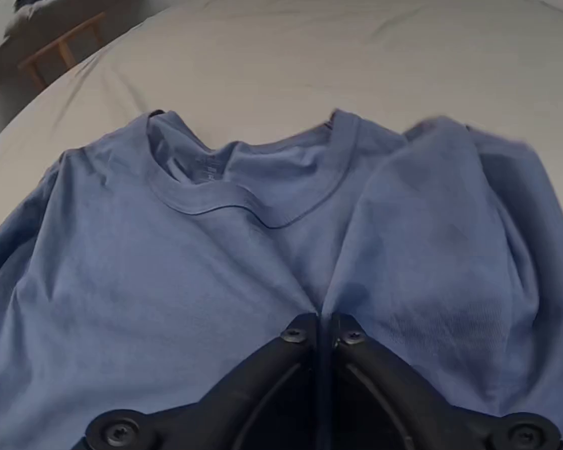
(1) which one closer to camera, the point at column 280, row 396 or the point at column 541, row 295?
a) the point at column 280, row 396
b) the point at column 541, row 295
Solution: a) the point at column 280, row 396
(2) Can you tell me whether the point at column 183, row 55 or the point at column 493, row 307 is closer to the camera?
a) the point at column 493, row 307
b) the point at column 183, row 55
Solution: a) the point at column 493, row 307
(3) Determine the distance from the point at column 183, row 55 to the point at column 333, row 169.
a) 304.5 centimetres
b) 74.0 centimetres
c) 150.1 centimetres
d) 36.4 centimetres
Solution: d) 36.4 centimetres
(4) Does the point at column 333, row 169 sit beyond the 36 centimetres mark from the camera?
a) No
b) Yes
Solution: a) No
(5) Compute the norm of the vector from the point at column 360, row 373 to the point at column 493, row 307.
a) 4.6 centimetres
b) 7.6 centimetres
Solution: b) 7.6 centimetres
(6) How far into the scene is the point at column 202, row 367, counting from the camera?
a) 12.6 centimetres
b) 20.9 centimetres
c) 7.6 centimetres
d) 34.7 centimetres
Solution: a) 12.6 centimetres
